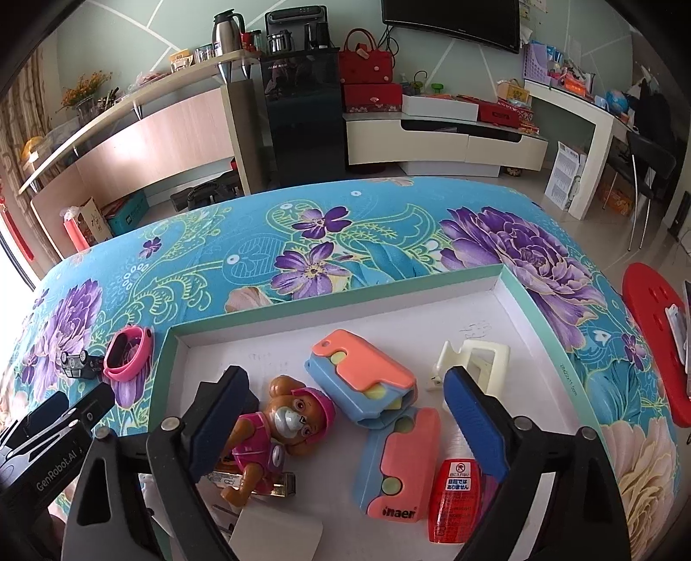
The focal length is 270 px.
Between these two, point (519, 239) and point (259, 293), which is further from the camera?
point (519, 239)

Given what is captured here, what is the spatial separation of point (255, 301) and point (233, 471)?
151mm

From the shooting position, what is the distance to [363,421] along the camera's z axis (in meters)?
0.133

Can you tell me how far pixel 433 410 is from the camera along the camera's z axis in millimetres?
137

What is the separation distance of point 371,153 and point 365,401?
4.095ft

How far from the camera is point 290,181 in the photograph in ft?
3.777

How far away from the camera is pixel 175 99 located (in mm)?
936

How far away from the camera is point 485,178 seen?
4.345ft

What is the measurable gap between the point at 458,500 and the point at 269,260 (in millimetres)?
257

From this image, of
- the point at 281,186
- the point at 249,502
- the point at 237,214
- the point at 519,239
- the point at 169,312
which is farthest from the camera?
the point at 281,186

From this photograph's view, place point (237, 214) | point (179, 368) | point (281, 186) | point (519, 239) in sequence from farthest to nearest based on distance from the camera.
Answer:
1. point (281, 186)
2. point (237, 214)
3. point (519, 239)
4. point (179, 368)

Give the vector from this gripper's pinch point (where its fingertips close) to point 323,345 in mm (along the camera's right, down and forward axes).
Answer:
(-15, -4, 44)

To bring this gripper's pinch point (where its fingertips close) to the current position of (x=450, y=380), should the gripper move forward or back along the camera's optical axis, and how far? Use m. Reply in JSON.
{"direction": "back", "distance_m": 0.028}

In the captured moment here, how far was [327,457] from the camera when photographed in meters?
0.141

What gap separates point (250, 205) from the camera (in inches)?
13.06

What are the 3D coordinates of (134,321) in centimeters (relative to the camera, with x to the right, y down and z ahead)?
(-23.0, 2.7, 22.3)

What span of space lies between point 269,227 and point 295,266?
77 millimetres

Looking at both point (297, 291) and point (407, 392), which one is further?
point (297, 291)

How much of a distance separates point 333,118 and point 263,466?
1.207 metres

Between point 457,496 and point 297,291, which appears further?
point 297,291

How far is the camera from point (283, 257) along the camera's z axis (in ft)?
0.863

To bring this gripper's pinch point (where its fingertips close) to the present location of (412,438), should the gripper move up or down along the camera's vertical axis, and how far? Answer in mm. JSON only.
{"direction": "down", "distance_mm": 41}

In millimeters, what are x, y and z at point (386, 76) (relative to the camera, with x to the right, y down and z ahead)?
(213, -1114, 981)

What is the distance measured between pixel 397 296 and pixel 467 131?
137.6cm

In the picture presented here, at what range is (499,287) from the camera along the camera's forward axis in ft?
0.683

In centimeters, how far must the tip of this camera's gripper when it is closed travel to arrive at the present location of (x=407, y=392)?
3.5

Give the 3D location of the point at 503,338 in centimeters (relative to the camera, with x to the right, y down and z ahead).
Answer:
(12.8, 3.3, 18.4)
